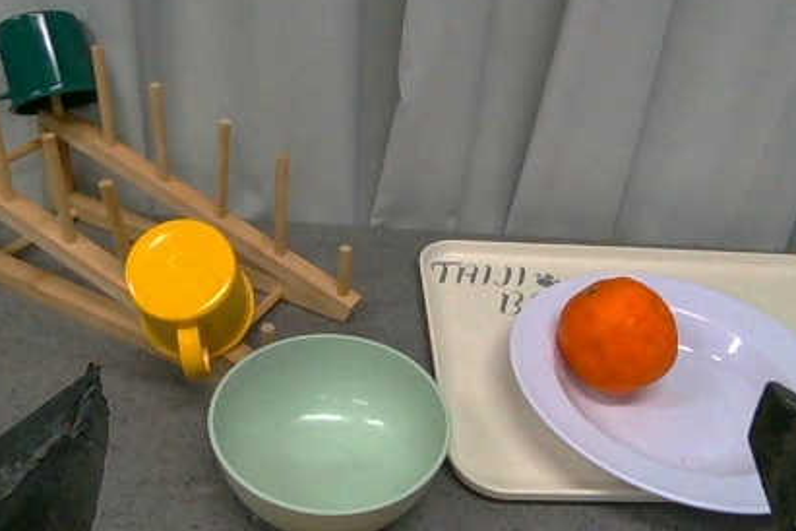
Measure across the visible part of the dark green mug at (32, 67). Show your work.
True size: about 8.1 cm
Edge pixels: (24, 12), (40, 112)
Size in pixels = sqrt((40 - 24)^2 + (112 - 12)^2) = 101 px
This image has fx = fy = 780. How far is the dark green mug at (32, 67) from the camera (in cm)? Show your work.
Depth = focal length * true size / size in pixels = 780 * 8.1 / 101 = 62.6 cm
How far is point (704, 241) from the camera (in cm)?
72.8
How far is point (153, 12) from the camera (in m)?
0.64
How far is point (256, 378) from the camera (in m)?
0.47
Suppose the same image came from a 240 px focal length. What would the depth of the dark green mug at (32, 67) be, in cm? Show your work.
Depth = focal length * true size / size in pixels = 240 * 8.1 / 101 = 19.2 cm
